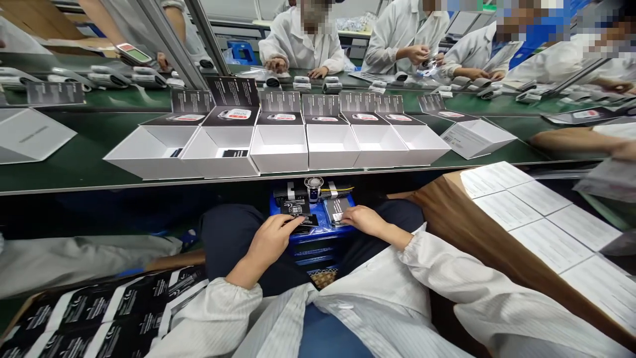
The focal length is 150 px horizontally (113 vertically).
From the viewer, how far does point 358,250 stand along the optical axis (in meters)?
0.44

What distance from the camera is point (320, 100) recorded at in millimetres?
477

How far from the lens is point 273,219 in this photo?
33.2cm

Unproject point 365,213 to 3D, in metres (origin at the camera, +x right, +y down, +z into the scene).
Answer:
(0.108, 0.124, 0.394)

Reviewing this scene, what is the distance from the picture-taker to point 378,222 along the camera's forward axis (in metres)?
0.37

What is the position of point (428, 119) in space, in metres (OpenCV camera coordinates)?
(0.853, -0.605, 1.253)

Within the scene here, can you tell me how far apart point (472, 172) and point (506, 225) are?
0.17 metres

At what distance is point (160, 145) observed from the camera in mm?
374

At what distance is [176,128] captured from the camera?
389mm

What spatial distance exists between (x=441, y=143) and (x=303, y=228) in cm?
48.6

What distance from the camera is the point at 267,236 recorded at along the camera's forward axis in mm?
305

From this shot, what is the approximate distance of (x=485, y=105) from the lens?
0.91m

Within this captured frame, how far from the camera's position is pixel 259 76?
75.8 cm

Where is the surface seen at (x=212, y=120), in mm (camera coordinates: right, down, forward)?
(-253, -170, 354)
